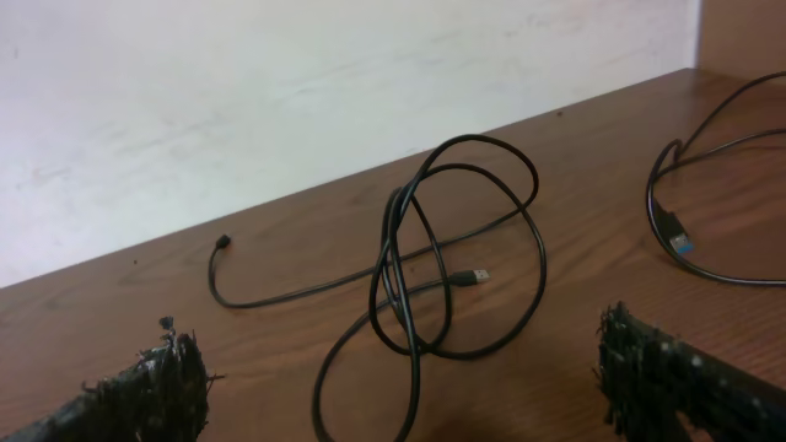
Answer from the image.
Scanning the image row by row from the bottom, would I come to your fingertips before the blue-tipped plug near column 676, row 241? Yes.
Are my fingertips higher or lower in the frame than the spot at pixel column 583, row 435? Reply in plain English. In the frame, the fingertips appear higher than the spot at pixel column 583, row 435.
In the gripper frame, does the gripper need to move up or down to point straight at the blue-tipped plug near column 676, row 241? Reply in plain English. In the gripper's own frame, pointing straight at the blue-tipped plug near column 676, row 241 requires the gripper to move down.
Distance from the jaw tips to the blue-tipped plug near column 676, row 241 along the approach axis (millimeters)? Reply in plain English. Along where the gripper points, the separation between its tips and the blue-tipped plug near column 676, row 241 is 214 millimeters.
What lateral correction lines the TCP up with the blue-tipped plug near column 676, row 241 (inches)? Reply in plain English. The TCP must translate sideways to align with the blue-tipped plug near column 676, row 241, by 9.1 inches right.
